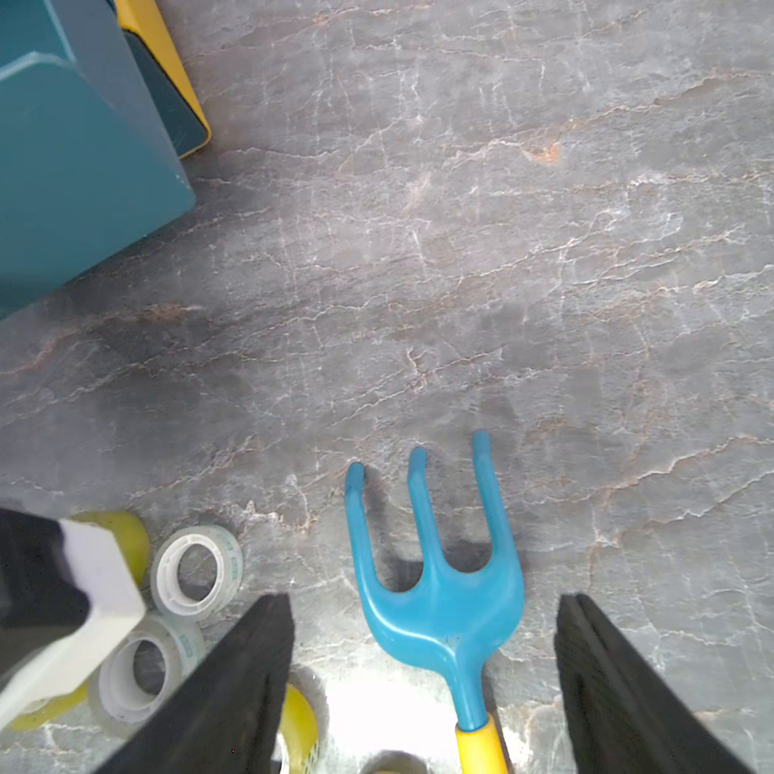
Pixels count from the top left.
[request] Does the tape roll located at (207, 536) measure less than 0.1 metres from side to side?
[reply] yes
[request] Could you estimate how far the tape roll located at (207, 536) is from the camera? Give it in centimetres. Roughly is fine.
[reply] The tape roll located at (207, 536) sits about 22 centimetres away.
